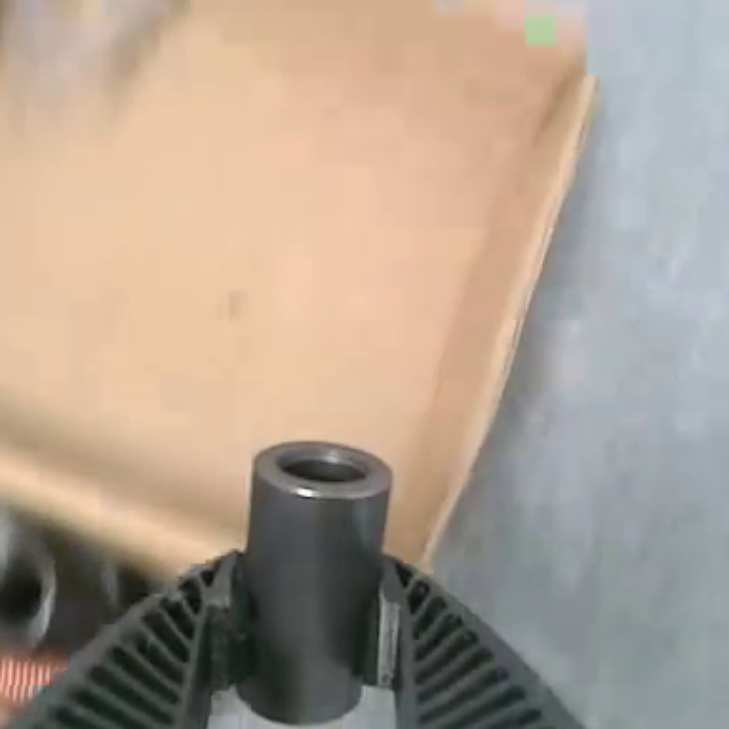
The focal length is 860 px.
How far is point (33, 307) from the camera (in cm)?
22.1
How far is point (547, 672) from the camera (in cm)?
21.3
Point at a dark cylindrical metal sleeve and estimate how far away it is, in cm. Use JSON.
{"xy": [318, 497], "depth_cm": 10.6}
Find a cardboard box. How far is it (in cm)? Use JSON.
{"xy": [242, 250], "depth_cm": 23.8}
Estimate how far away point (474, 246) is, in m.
0.254
